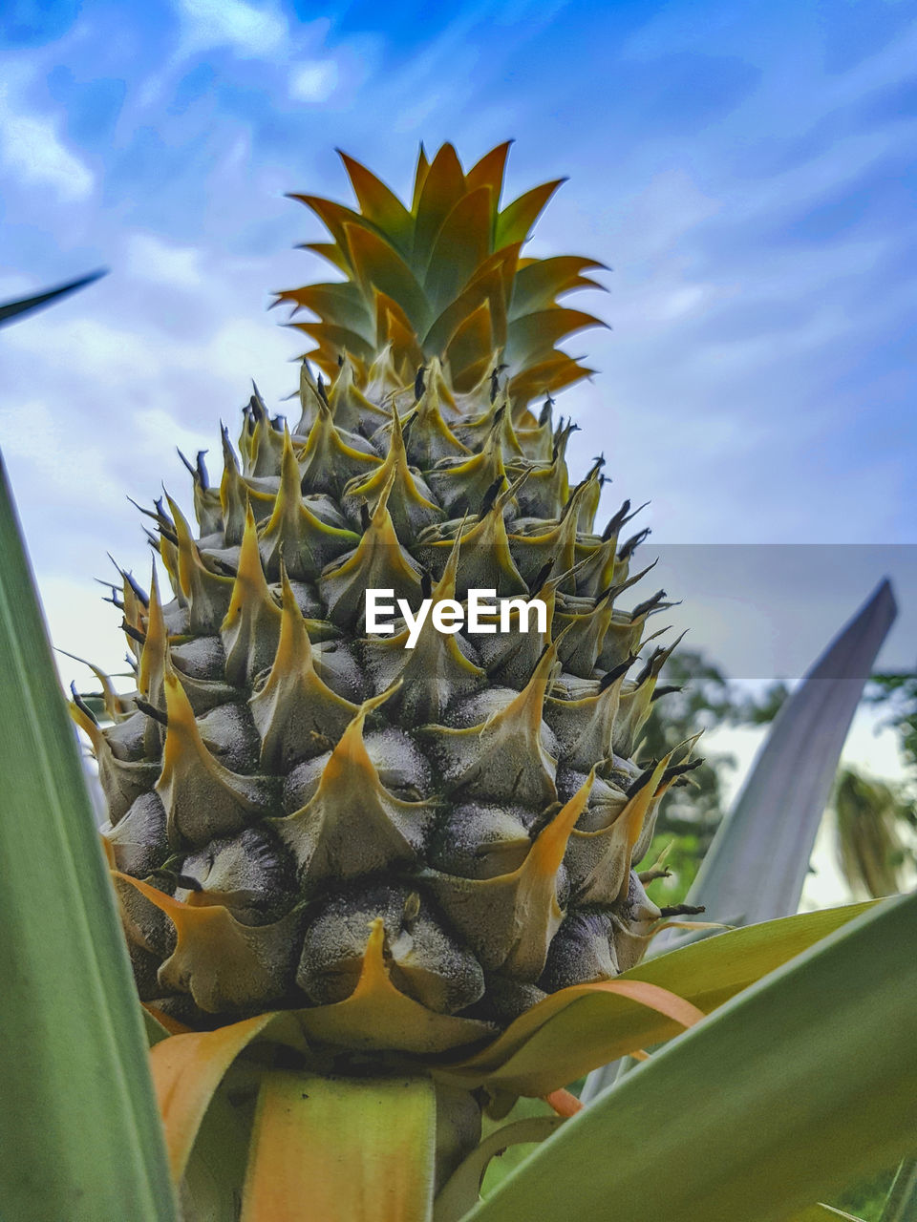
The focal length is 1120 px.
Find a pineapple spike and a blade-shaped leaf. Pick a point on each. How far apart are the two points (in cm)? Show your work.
Pineapple spike: at (516, 899), depth ~ 20.7 cm
Blade-shaped leaf: at (784, 793), depth ~ 33.4 cm
Gap across the image ~ 8.6 cm
Depth gap = 33.4 - 20.7 = 12.7 cm
Straight-line distance = sqrt(gap across the image**2 + depth gap**2) = sqrt(8.6**2 + 12.7**2) = 15.3 cm
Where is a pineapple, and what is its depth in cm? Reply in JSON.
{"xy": [373, 731], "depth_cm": 22.2}
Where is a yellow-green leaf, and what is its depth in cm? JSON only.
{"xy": [629, 1021], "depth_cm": 20.3}
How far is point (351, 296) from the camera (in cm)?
36.4
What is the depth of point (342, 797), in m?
0.204
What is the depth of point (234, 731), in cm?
22.5
